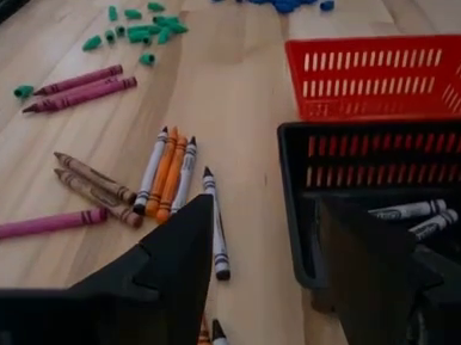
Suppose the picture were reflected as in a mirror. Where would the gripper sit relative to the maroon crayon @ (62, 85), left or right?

left

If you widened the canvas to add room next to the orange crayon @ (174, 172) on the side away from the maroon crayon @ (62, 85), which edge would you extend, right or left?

right

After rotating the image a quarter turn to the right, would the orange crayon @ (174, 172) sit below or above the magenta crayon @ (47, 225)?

below

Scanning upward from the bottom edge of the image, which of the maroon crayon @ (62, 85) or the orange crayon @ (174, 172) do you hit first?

the orange crayon

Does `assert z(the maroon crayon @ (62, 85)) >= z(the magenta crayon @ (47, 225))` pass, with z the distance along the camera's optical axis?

yes

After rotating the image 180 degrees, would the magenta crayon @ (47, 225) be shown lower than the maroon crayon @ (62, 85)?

no

